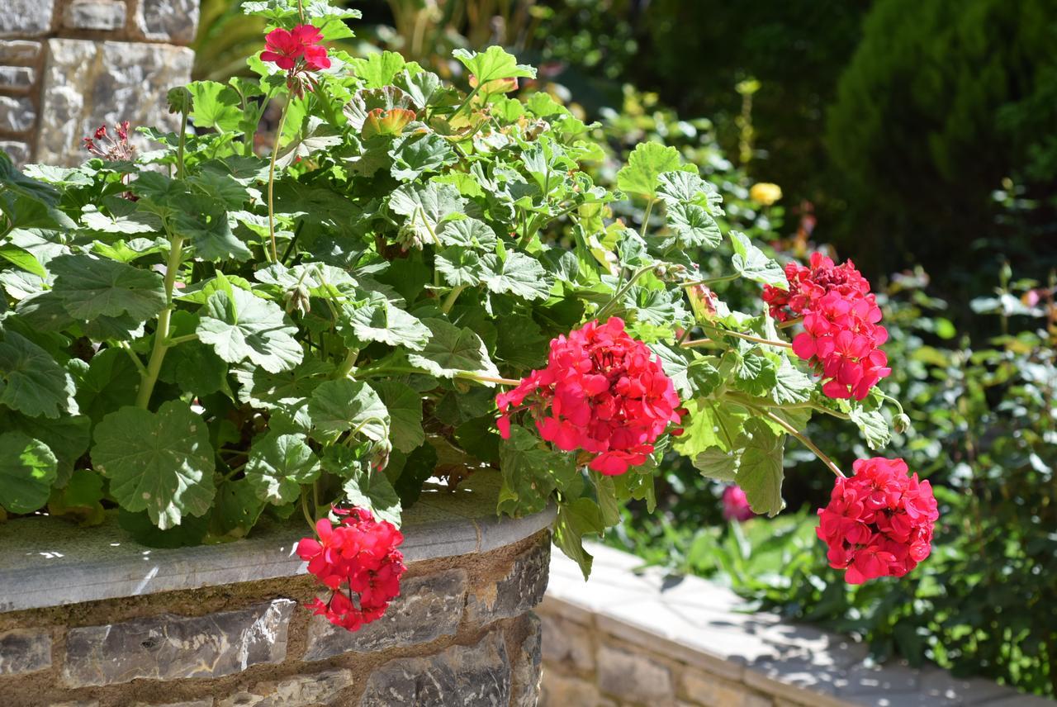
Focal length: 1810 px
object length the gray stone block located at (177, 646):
0.16 m
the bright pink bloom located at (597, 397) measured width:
0.13 m
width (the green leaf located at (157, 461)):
0.10 m
